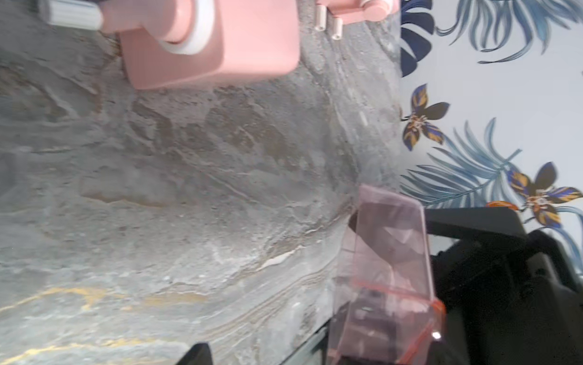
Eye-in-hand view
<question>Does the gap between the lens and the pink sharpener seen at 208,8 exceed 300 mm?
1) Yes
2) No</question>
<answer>2</answer>
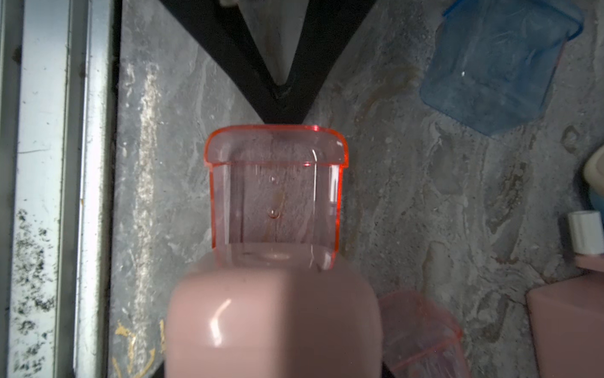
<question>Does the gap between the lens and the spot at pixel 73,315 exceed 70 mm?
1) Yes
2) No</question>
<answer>1</answer>
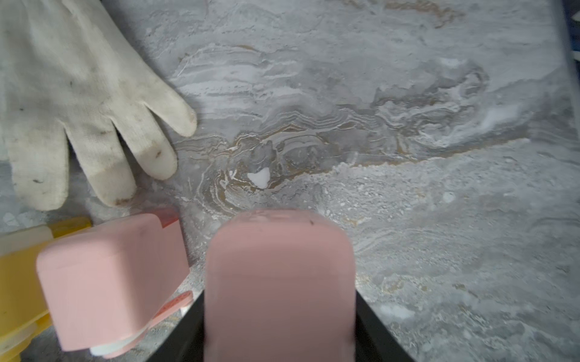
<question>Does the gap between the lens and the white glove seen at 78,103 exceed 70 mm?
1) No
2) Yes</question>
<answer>2</answer>
